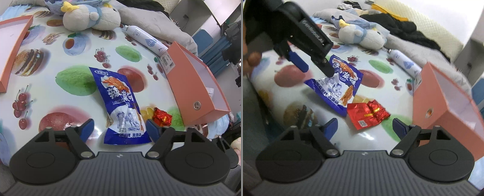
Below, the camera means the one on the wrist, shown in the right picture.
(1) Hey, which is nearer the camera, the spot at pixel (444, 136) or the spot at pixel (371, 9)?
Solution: The spot at pixel (444, 136).
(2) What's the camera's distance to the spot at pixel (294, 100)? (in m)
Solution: 0.191 m.
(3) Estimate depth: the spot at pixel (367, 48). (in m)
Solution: 0.496 m.
